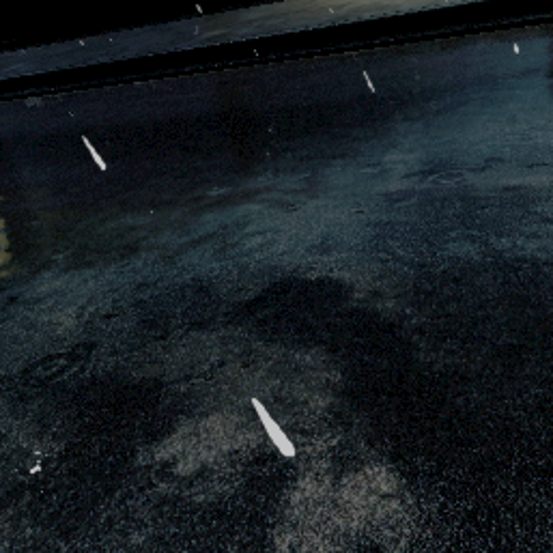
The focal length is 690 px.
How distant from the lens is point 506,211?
12.4 ft

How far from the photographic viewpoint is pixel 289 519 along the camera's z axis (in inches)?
76.1

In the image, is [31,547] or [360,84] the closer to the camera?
[31,547]

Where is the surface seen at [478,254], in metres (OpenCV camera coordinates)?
(0.94, -0.07, 3.37)

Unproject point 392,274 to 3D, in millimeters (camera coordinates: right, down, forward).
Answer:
(541, 18, 3339)

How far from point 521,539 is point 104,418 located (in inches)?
62.0

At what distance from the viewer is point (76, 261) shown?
14.1 ft

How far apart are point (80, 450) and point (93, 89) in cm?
973

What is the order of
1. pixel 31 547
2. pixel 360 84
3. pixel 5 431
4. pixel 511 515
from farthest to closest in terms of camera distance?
pixel 360 84 > pixel 5 431 > pixel 31 547 > pixel 511 515

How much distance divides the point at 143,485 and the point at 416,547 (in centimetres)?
92

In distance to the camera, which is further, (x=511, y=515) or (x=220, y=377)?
(x=220, y=377)

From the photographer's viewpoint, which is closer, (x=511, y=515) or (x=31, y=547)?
(x=511, y=515)

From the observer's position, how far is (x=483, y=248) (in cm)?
343

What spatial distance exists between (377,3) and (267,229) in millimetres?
8433

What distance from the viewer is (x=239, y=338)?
3009 millimetres

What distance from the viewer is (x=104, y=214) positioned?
201 inches

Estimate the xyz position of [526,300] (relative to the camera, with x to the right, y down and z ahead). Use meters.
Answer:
(1.01, 0.12, 2.90)

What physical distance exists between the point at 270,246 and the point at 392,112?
9.02 feet

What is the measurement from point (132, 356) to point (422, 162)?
2632 millimetres

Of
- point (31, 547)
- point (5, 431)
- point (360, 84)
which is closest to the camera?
point (31, 547)

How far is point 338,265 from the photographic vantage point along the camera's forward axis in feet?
11.6

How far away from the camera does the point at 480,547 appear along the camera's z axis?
1733 millimetres

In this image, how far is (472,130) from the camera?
17.4 ft
